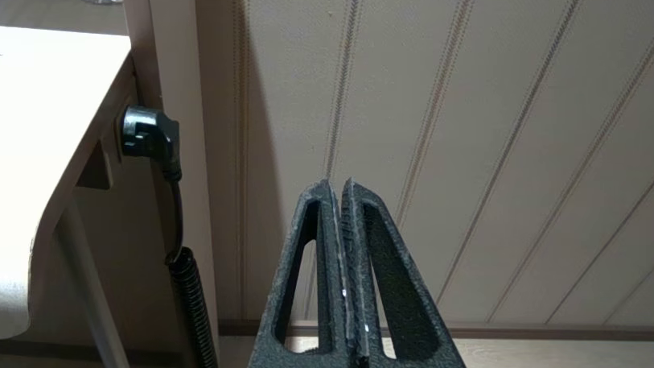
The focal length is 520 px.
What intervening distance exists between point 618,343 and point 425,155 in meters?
0.77

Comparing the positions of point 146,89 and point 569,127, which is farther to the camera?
point 569,127

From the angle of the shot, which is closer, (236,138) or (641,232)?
(236,138)

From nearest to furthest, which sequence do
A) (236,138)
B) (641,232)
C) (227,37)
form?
1. (227,37)
2. (236,138)
3. (641,232)

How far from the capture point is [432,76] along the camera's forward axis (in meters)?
0.59

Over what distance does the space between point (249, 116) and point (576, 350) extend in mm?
904

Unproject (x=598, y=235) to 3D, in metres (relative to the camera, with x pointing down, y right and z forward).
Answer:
(0.082, 0.427, 0.840)

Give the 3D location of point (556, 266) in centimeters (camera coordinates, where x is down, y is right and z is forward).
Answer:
(14.0, 38.9, 89.9)

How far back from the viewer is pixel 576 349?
110.7 cm

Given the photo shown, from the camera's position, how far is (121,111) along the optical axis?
357mm

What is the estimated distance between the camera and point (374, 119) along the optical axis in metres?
0.63

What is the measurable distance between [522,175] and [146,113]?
534 millimetres

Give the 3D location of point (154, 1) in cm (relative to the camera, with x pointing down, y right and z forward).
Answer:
(-12.7, -12.0, 35.9)

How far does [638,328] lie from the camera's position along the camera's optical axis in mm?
1101

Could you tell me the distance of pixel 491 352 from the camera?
108.6cm

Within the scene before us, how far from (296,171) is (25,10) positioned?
1.215ft

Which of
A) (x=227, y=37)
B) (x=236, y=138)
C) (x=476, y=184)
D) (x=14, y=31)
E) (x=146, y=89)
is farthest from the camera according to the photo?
(x=476, y=184)

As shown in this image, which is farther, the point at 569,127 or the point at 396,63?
the point at 569,127

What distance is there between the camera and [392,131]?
25.39 inches

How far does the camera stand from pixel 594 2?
0.55 meters

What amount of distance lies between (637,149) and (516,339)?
54.3 centimetres

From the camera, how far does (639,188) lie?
766 mm

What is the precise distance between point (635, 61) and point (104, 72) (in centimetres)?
56.5
